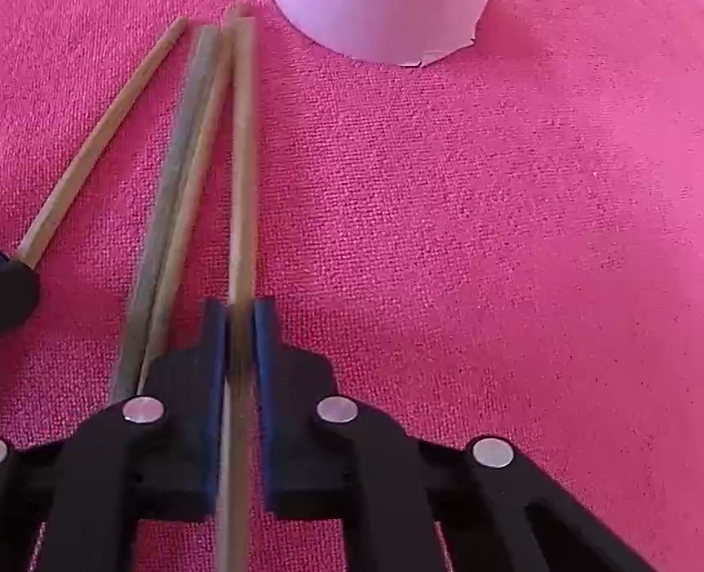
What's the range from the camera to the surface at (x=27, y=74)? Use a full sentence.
The surface at (x=27, y=74) appears at a camera distance of 5.2 inches.
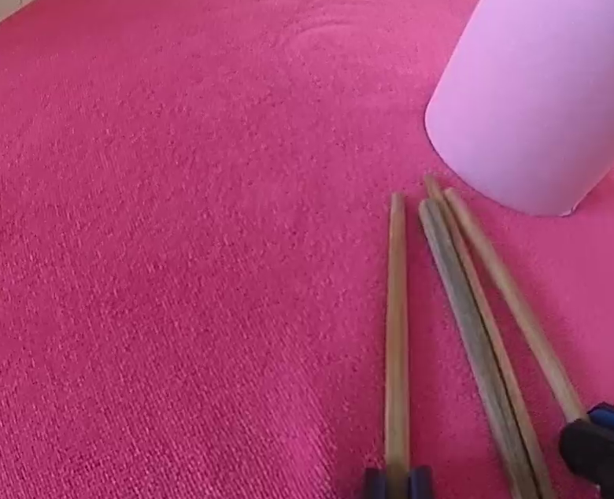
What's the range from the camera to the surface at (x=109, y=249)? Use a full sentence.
The surface at (x=109, y=249) appears at a camera distance of 5.5 inches.
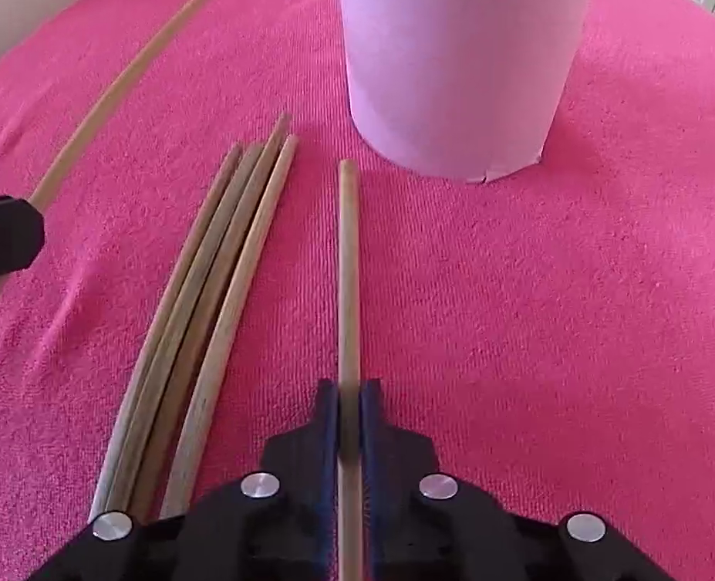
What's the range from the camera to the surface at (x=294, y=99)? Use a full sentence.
The surface at (x=294, y=99) appears at a camera distance of 7.2 inches.
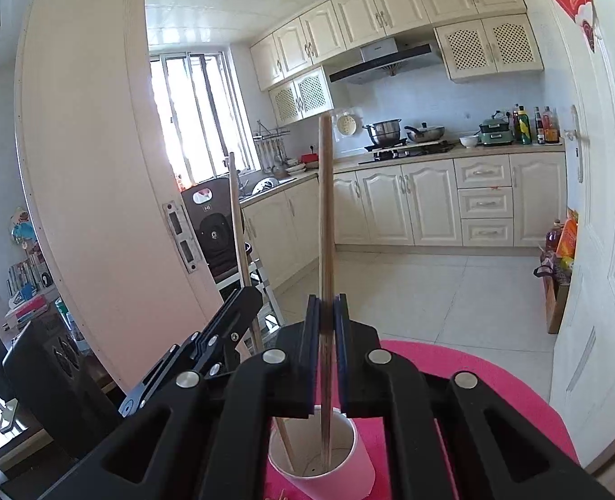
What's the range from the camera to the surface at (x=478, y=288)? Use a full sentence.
The surface at (x=478, y=288) appears at a camera distance of 57.6 inches.
